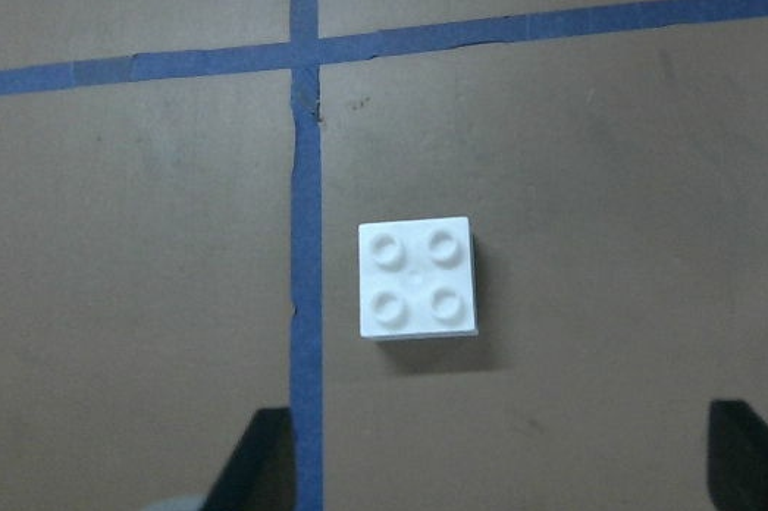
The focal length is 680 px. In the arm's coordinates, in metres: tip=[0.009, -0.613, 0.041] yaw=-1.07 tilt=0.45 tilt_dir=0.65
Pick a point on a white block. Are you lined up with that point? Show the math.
White block: at (416, 263)
Where the gripper would land: (498, 420)
Offset right in the picture ≈ -0.020 m
Offset up in the picture ≈ 0.042 m
Picture right, in the arm's axes = (cos(yaw), sin(yaw)) = (cos(-1.07), sin(-1.07)) = (0.480, -0.877)
Picture up, in the arm's axes = (-sin(yaw), cos(yaw)) = (0.877, 0.480)
Move = offset right × picture right + offset up × picture up = -0.020 × (0.480, -0.877) + 0.042 × (0.877, 0.480) = (0.027, 0.038) m
New position = tip + move = (0.009, -0.613) + (0.027, 0.038) = (0.036, -0.575) m
Distance to move = √(0.027² + 0.038²) = 0.047 m
Lined up (within 0.02 m)? 0.047 ≥ 0.02, so no
